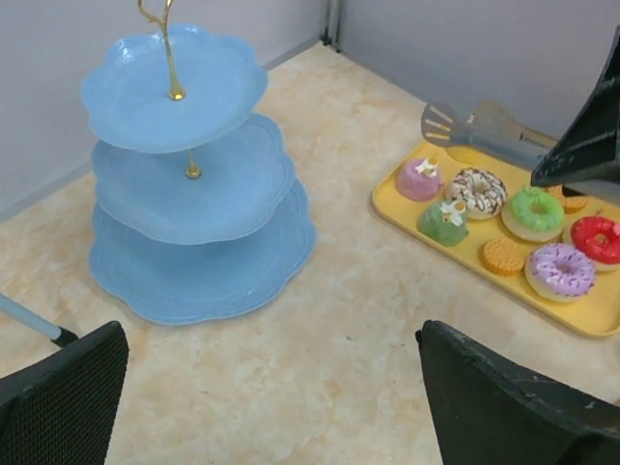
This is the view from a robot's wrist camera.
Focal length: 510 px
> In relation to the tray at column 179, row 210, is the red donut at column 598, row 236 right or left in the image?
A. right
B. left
A. right
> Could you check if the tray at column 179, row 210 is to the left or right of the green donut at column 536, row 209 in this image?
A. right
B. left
B. left
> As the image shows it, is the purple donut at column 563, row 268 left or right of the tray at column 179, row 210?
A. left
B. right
B. right
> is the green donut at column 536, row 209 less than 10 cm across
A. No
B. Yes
B. Yes
